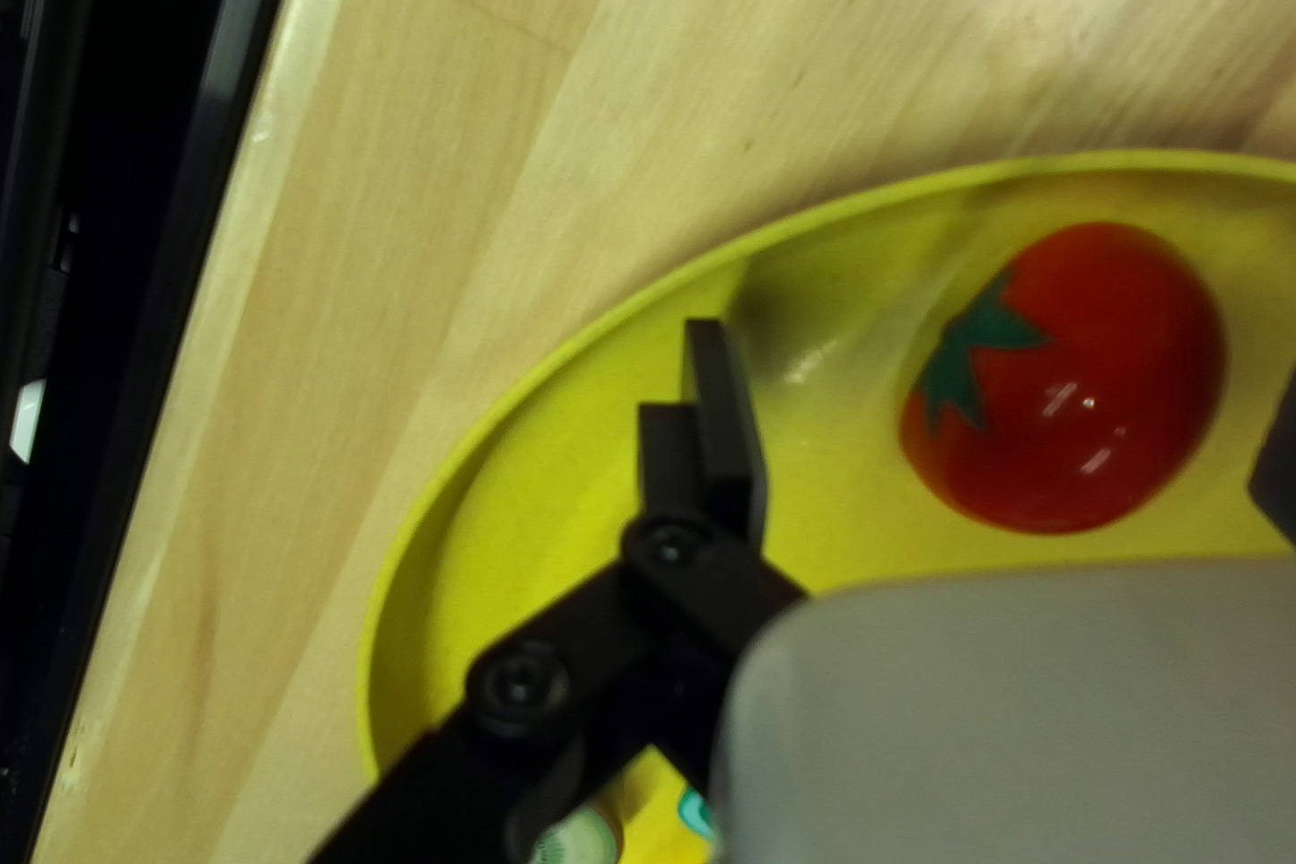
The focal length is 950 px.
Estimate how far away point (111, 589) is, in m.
0.207
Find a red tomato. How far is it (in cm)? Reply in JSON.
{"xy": [1073, 378], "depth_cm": 15.1}
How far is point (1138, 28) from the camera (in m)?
0.148
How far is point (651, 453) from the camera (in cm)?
12.5
